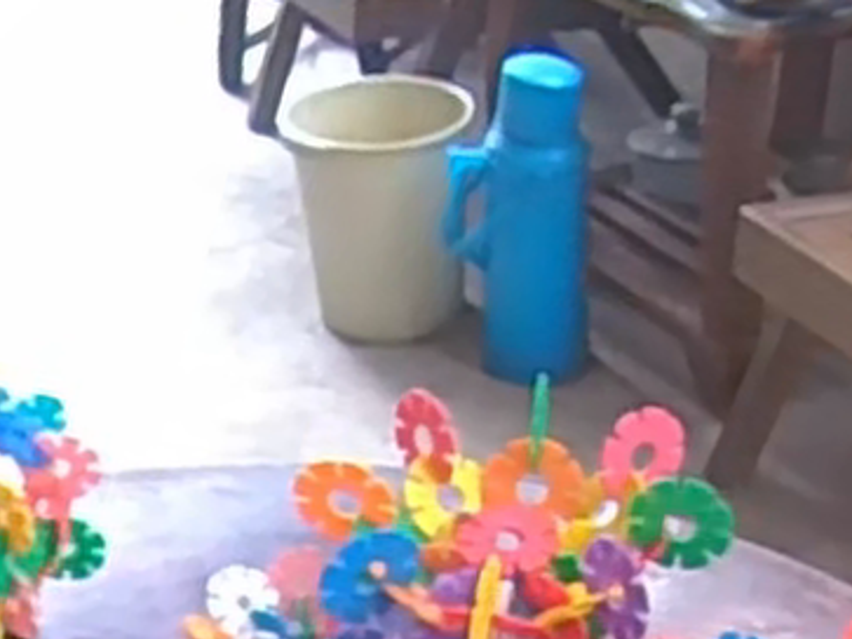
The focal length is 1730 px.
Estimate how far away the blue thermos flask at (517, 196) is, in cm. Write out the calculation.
Edges: (521, 50), (519, 384)
Actual size ≈ 36.2 cm
Apparent size = √((521 - 519)² + (384 - 50)²) = 334 px
Depth = focal length × actual size / apparent size = 1730 × 36.2 / 334 = 187.5 cm
